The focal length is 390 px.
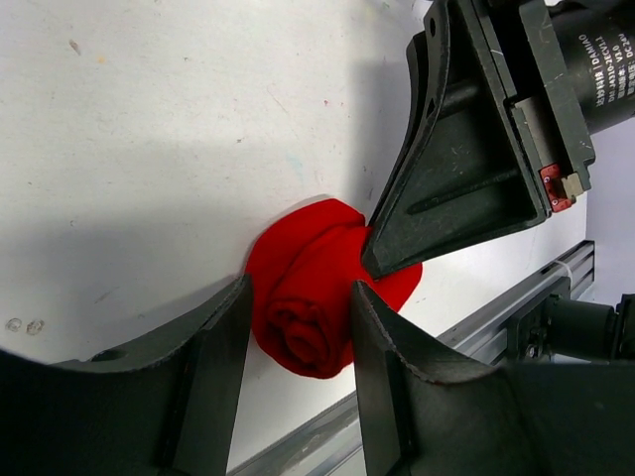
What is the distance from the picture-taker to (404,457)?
67 millimetres

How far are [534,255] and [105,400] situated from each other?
1.574 feet

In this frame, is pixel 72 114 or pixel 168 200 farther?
pixel 168 200

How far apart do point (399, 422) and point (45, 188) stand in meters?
0.117

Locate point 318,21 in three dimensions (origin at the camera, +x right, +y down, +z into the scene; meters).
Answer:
(0.001, -0.106, 0.187)

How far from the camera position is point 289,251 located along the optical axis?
0.171m

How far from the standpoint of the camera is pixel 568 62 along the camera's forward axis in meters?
0.155

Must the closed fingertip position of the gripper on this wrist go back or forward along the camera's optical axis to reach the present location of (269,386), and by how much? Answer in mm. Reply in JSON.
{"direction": "forward", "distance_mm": 30}

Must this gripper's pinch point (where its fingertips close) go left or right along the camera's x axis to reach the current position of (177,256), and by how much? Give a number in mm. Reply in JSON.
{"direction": "left", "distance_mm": 46}

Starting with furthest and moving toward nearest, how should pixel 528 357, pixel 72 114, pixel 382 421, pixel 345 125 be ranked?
pixel 528 357 > pixel 345 125 > pixel 72 114 > pixel 382 421

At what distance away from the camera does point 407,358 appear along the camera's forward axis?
7.5 cm

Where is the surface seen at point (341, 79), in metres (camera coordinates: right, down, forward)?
(0.013, -0.084, 0.201)

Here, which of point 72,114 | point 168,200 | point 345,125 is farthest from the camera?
point 345,125

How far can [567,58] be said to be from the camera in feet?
0.509

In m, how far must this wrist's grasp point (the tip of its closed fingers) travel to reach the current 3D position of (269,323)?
0.024

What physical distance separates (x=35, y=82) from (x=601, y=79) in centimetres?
20.3

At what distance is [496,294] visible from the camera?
0.366 meters

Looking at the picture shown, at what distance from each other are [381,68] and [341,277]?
0.428 ft

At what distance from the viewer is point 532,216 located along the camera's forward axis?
0.531ft

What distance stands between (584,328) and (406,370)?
426mm

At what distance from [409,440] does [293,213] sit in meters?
0.128

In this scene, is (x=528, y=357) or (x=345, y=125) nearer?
(x=345, y=125)

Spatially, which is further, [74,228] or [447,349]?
[74,228]

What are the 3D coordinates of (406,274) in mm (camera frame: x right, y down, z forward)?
(44, 16, 189)

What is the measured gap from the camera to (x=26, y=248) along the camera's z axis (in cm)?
11.3

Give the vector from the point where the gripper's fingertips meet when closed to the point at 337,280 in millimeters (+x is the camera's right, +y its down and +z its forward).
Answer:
(15, -1, 17)

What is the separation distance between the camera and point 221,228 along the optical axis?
0.158 metres
